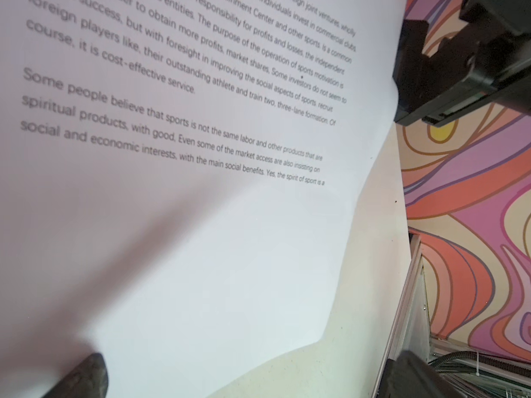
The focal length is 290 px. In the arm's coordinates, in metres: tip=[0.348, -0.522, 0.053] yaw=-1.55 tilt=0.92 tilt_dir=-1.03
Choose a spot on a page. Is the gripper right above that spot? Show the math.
Page: pixel (110, 132)
Spot straight below the gripper: (173, 335)
Error right in the picture ≈ -0.024 m
Error up in the picture ≈ 0.074 m
Picture right, in the arm's axes = (cos(yaw), sin(yaw)) = (cos(-1.55), sin(-1.55)) = (0.021, -1.000)
Picture up, in the arm's axes = (-sin(yaw), cos(yaw)) = (1.000, 0.021)
Move = error right · picture right + error up · picture up = -0.024 · (0.021, -1.000) + 0.074 · (1.000, 0.021) = (0.073, 0.026) m
Goal = tip + move = (0.348, -0.522) + (0.073, 0.026) = (0.421, -0.496) m
Length of the move = √(0.073² + 0.026²) = 0.077 m
Lined up (within 0.02 m)? 0.077 ≥ 0.02, so no
